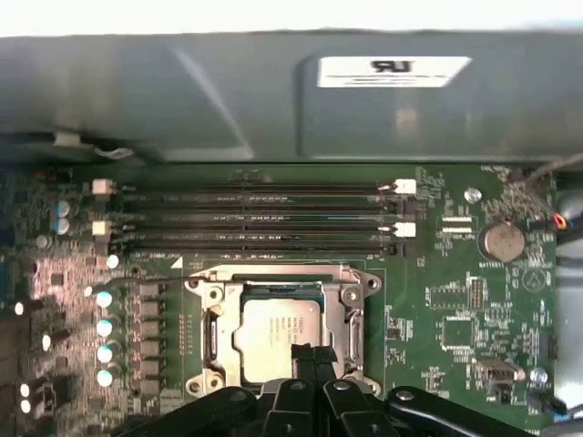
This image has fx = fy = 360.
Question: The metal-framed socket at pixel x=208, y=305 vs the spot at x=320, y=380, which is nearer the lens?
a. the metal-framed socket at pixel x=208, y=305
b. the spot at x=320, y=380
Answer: b

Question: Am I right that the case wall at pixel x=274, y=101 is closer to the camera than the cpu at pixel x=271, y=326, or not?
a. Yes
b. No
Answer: a

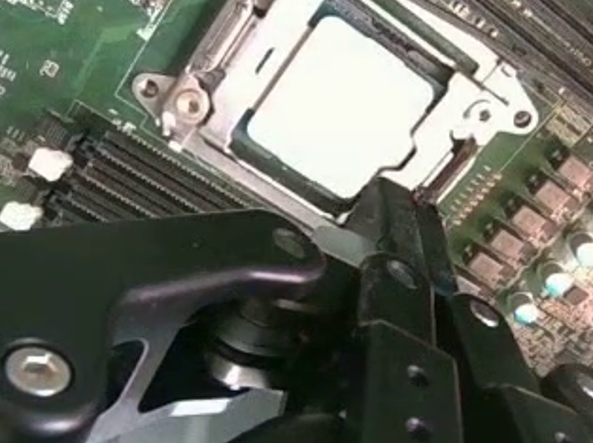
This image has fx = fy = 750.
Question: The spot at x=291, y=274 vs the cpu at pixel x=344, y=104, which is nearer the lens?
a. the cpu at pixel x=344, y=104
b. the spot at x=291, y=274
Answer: b

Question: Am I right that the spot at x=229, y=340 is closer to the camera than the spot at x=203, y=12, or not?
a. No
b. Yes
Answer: b

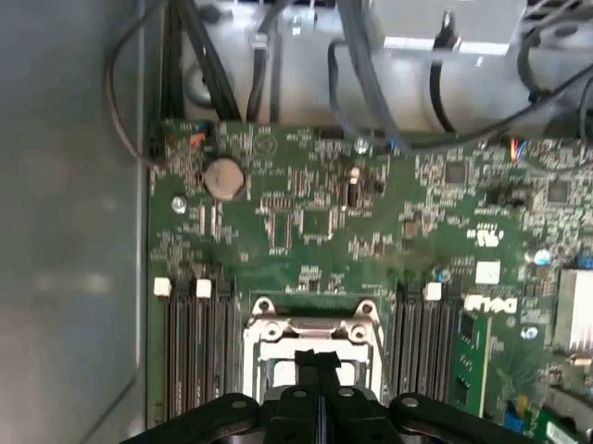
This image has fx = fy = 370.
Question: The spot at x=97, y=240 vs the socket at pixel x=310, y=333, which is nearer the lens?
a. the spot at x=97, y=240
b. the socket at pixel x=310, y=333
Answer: a

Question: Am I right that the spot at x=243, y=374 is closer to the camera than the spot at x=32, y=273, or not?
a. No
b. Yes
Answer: a

